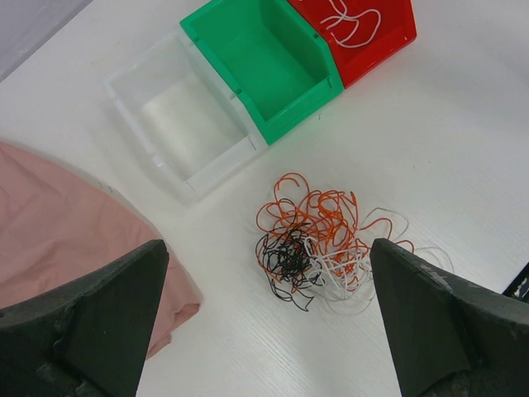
Hit the pink cloth located at 22,229 sideways toward the nearest side edge of the frame. Which way is that, left or right?
1) right 2) left
-> 2
Is the strip of image to the left of the pink cloth located at 22,229 narrower than the strip to its right?
1) no 2) yes
-> 2
If the red bin located at 365,28 were dragged vertically to the bottom of the photo, would the bottom-left quarter contain it?
1) no 2) yes
-> 1
